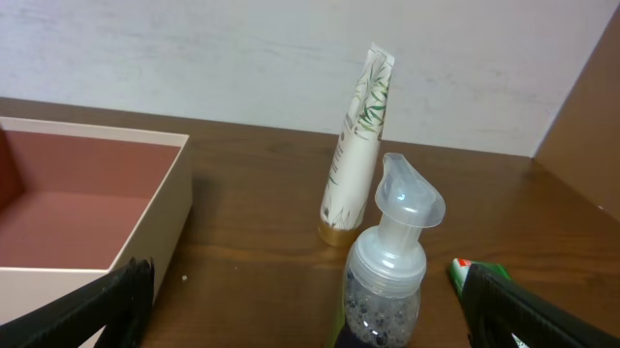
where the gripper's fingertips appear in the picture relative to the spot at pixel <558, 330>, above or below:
above
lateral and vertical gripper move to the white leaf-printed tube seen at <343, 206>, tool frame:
right: 4 cm and down: 10 cm
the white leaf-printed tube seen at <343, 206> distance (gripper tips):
23 cm
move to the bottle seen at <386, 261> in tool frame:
right: 4 cm, down: 4 cm and forward: 6 cm
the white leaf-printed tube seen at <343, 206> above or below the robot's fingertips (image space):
above
